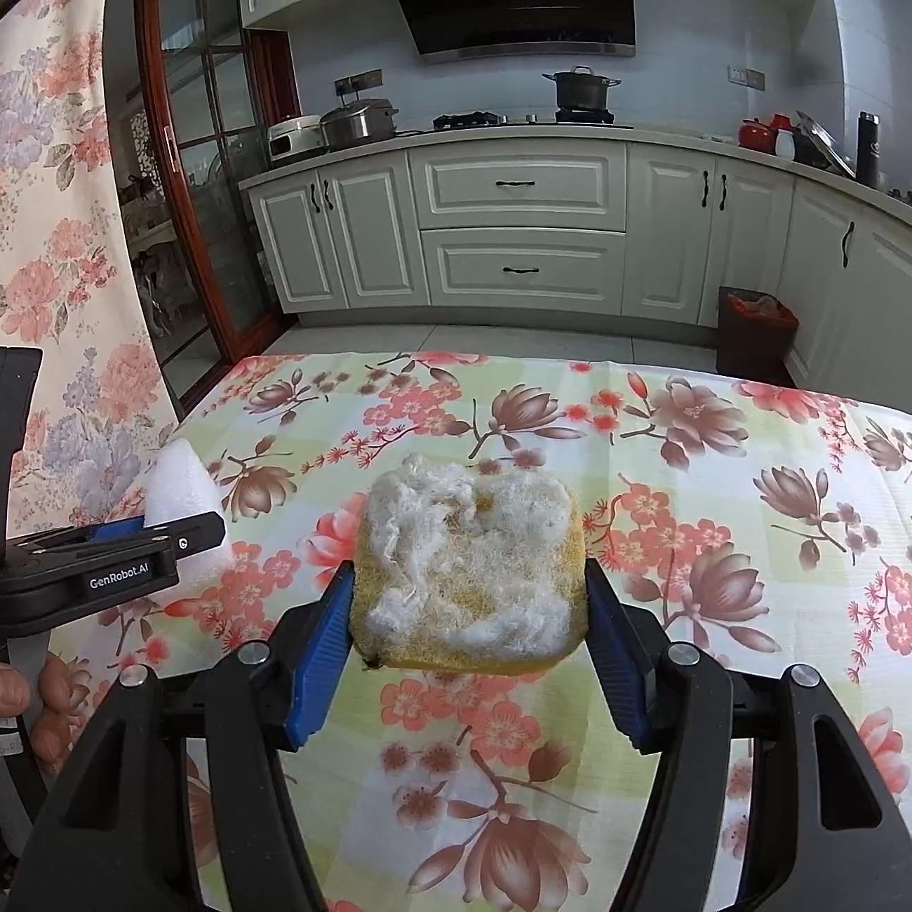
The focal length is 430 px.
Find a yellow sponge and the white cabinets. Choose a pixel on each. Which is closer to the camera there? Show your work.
Yellow sponge: at (475, 562), depth ~ 9.8 cm
White cabinets: at (524, 217), depth ~ 129.2 cm
Compare the depths: 9.8 < 129.2
Answer: yellow sponge
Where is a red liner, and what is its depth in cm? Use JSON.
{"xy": [755, 330], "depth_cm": 107.4}
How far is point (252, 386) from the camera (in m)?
0.370
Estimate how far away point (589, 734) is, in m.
0.146
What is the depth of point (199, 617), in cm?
20.2
